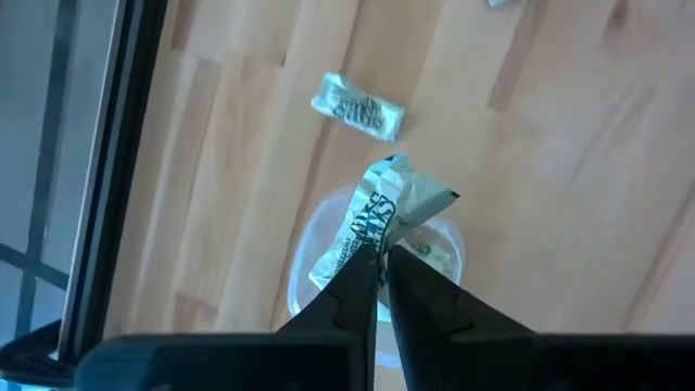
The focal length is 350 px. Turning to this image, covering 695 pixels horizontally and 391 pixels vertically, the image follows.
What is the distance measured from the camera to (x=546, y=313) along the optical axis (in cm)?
21.7

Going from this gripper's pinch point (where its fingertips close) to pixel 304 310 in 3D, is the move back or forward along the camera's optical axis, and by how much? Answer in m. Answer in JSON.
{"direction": "back", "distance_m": 0.044}

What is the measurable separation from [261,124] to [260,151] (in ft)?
0.061

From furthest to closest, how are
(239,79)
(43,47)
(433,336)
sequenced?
(43,47) > (239,79) > (433,336)

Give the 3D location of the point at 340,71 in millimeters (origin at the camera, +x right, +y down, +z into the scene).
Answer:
(-7, -82, 225)

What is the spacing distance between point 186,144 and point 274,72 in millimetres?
85

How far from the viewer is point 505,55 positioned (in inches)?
8.02

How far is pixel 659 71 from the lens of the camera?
0.188m

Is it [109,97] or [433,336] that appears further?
[109,97]

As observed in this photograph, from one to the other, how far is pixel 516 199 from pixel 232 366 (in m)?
0.210

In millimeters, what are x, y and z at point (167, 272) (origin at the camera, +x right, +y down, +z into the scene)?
(-143, 58, 274)

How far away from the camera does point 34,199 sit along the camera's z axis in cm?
140.6

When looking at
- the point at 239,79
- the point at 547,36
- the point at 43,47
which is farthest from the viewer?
the point at 43,47

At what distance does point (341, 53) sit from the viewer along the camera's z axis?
0.734 ft

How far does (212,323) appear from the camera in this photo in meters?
0.272

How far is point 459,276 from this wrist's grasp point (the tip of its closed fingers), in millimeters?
128

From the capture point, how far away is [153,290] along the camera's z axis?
0.918 ft

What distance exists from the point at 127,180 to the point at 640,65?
13.48 inches

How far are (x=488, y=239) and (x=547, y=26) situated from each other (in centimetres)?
12.7

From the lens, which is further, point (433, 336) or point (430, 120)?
point (430, 120)

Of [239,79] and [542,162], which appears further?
[239,79]

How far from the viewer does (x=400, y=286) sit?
8.4 centimetres

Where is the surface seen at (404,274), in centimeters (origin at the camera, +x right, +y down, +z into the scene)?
(1.3, 1.8, 8.4)

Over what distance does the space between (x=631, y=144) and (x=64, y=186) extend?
1.734 metres

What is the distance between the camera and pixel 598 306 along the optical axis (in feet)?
0.689

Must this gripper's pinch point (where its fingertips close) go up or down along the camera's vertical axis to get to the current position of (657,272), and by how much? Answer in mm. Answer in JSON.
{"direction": "down", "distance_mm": 23}

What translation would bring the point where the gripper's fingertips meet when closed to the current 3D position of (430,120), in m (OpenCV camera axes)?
(0.039, -0.068, 0.108)
